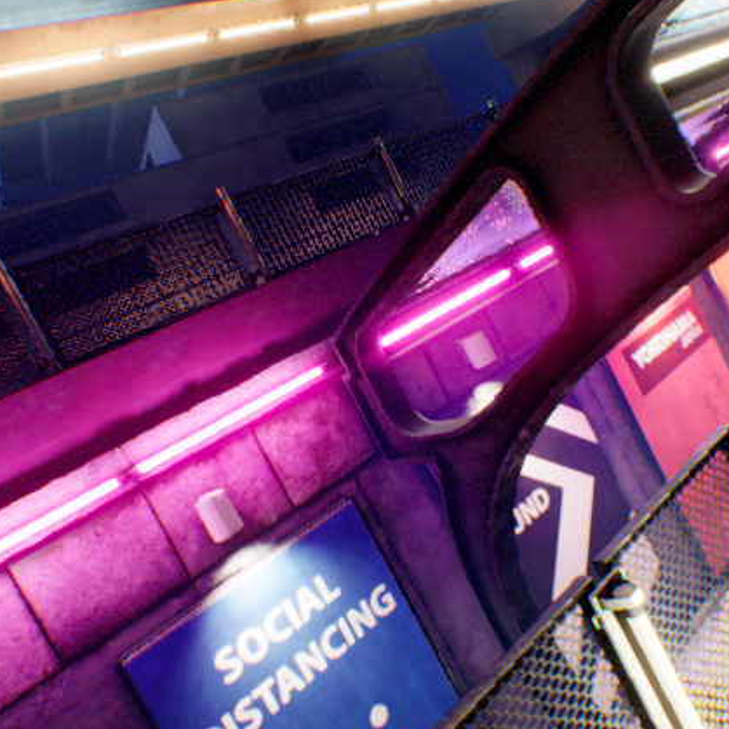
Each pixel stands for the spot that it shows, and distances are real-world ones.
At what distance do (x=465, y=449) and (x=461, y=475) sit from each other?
1.14ft

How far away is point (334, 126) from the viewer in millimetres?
32580

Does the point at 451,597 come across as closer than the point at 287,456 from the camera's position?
No

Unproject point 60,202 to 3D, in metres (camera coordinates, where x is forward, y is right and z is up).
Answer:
(24.77, -13.67, 7.24)

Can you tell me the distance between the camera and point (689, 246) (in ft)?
8.56

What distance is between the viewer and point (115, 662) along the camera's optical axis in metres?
4.82

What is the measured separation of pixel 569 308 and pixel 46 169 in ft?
178

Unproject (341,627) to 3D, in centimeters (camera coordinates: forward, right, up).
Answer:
(576, -24, -273)

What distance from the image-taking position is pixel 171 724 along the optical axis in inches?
193

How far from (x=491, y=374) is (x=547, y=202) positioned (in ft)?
15.0

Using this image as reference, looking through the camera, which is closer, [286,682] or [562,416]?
[286,682]

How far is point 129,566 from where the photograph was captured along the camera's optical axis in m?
5.06

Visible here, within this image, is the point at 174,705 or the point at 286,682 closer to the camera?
the point at 174,705

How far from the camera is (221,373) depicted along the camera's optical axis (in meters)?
5.83

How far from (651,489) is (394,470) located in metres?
4.51

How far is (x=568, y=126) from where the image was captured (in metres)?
2.80

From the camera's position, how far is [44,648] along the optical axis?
4654 millimetres

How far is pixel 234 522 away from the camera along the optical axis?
517 cm

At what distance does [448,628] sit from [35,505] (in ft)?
15.0

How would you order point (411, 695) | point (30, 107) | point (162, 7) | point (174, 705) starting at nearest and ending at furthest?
point (174, 705)
point (411, 695)
point (162, 7)
point (30, 107)

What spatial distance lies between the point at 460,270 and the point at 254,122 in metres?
26.6

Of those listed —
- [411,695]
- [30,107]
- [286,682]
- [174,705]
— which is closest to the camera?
[174,705]

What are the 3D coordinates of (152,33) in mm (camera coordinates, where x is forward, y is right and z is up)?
(11920, -4568, 7094)
